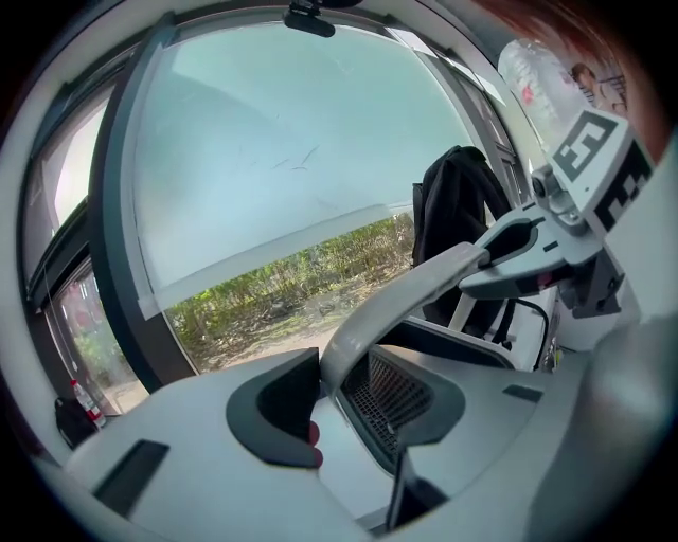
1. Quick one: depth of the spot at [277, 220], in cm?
~35.5 cm
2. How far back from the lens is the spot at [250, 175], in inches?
~12.9 in
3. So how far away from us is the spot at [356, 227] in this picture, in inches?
~16.6 in
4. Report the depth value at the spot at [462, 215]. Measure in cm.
~32.9 cm
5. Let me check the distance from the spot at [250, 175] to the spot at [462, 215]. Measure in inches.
~20.8 in
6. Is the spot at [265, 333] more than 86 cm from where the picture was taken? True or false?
true
